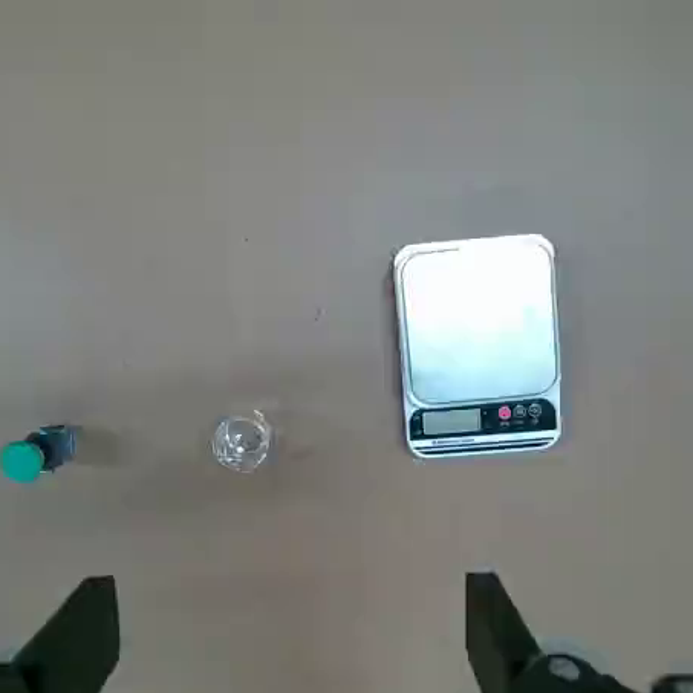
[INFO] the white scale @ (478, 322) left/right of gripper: Right
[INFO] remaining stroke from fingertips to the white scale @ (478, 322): 0.394 meters
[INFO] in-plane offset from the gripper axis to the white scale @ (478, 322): Right by 0.143 meters / up by 0.053 meters
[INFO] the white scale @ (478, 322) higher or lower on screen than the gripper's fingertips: Higher
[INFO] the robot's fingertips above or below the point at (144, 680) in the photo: Above
